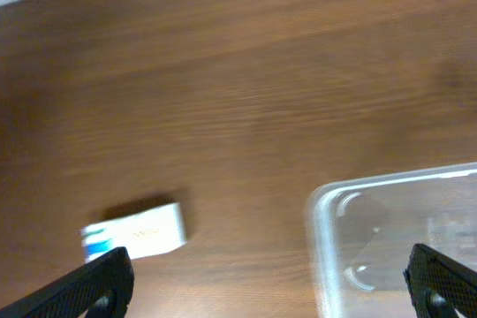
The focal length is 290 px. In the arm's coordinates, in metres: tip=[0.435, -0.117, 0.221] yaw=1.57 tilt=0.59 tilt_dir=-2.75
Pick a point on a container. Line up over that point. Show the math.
Container: at (473, 208)
Going straight down, the gripper lands at: (322, 207)
Gap right in the image ≈ 0.146 m
Gap up in the image ≈ 0.003 m
Image right, in the arm's axes = (cos(yaw), sin(yaw)) = (cos(1.57), sin(1.57)) = (0.001, 1.000)
Image up, in the arm's axes = (-sin(yaw), cos(yaw)) = (-1.000, 0.001)
Move = gap right × image right + gap up × image up = 0.146 × (0.001, 1.000) + 0.003 × (-1.000, 0.001) = (-0.003, 0.146) m
Target = tip + move = (0.435, -0.117) + (-0.003, 0.146) = (0.432, 0.029) m
Distance to move = √((-0.003)² + 0.146²) = 0.146 m
Lined up to begin with (within 0.02 m)? 0.146 ≥ 0.02, so no
